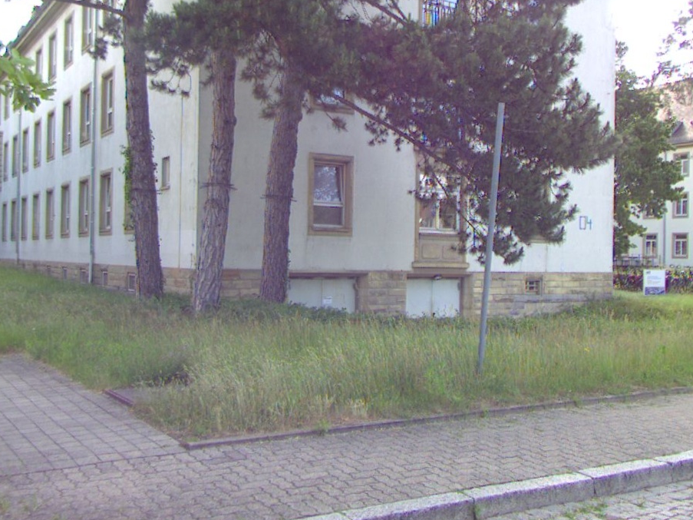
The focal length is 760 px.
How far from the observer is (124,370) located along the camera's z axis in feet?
25.3

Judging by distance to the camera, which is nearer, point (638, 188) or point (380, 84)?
point (380, 84)

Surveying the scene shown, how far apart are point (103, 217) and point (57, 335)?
17469 millimetres

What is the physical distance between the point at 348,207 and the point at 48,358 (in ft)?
45.6

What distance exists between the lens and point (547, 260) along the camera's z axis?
89.2ft

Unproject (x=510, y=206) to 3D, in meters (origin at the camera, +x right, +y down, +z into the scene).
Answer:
(3.25, -1.04, 15.38)

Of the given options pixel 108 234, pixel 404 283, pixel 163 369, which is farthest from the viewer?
pixel 108 234

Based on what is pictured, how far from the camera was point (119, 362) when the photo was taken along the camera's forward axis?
777 cm

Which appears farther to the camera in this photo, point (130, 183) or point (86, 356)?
point (130, 183)

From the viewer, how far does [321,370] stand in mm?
7378

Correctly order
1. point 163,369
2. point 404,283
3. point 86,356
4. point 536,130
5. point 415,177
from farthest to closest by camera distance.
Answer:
point 404,283
point 415,177
point 536,130
point 86,356
point 163,369

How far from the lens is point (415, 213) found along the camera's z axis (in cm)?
2708

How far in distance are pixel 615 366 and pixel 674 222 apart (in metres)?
67.1

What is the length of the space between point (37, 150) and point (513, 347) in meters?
32.0

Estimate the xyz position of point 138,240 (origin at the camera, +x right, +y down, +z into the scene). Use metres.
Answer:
(-4.42, -0.40, 15.69)

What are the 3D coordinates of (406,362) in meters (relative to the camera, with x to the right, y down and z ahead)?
(0.57, 0.97, 7.47)

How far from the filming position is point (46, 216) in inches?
1344

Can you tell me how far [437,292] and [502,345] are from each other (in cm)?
1577

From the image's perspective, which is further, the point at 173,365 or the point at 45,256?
the point at 45,256

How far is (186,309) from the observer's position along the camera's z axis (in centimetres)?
1344

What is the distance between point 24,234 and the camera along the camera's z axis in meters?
37.7

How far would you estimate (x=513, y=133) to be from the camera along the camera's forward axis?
589 inches

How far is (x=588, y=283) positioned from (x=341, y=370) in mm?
22938
